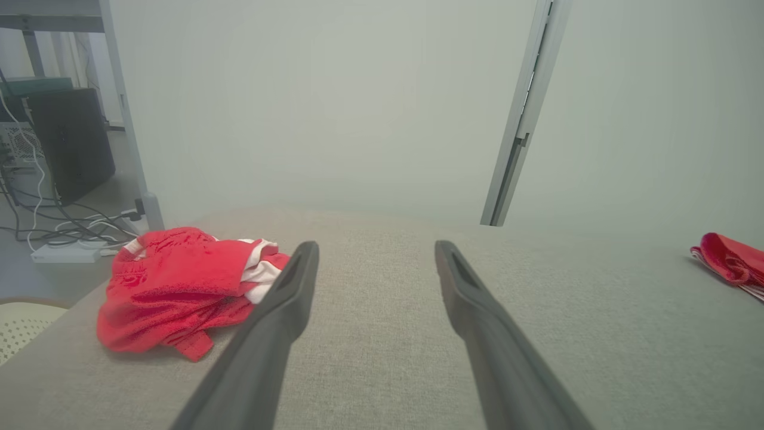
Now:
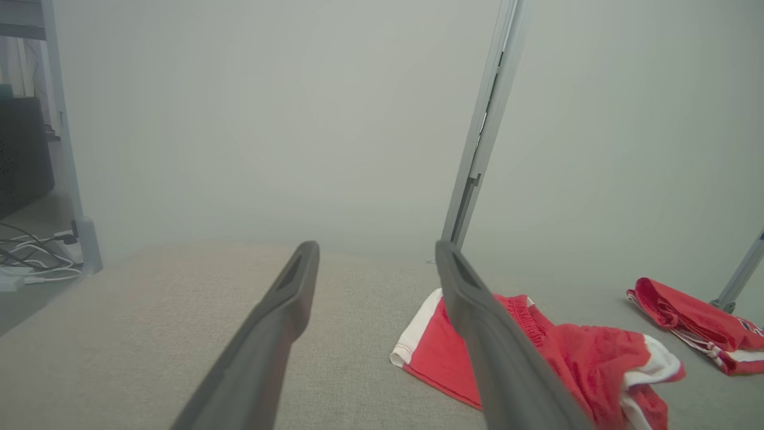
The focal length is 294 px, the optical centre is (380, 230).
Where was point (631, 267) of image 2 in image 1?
[693, 231]
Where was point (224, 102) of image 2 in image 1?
[268, 74]
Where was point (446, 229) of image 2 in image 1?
[490, 193]
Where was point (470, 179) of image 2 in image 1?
[517, 139]
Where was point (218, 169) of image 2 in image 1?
[266, 141]
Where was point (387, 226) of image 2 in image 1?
[429, 191]
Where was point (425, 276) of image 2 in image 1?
[475, 233]
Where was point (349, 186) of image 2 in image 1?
[391, 152]
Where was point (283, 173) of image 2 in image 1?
[327, 142]
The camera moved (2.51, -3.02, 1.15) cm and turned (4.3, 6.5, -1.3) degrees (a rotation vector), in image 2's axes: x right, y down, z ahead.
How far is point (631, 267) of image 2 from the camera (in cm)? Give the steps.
In image 1: (693, 231)
Lens distortion: too large to triangulate
Depth by eye ≈ 87.5 cm
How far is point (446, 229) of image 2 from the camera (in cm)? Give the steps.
In image 1: (490, 193)
Lens distortion: small
Corrected for the turn = (490, 193) rotated by (-4.3, -6.5, 1.3) degrees = (453, 218)
Shift in y = 218 - 229 = -11 px
Pixels from centre = 218 - 230 = -12 px
Depth = (focal length · move down - pixels from centre · move ahead) / shift = (294 · (-3.02) - (-12) · 1.15) / (-11) = (-887.88 - (-13.8)) / (-11) = -874.08 / (-11) = 79.5 cm
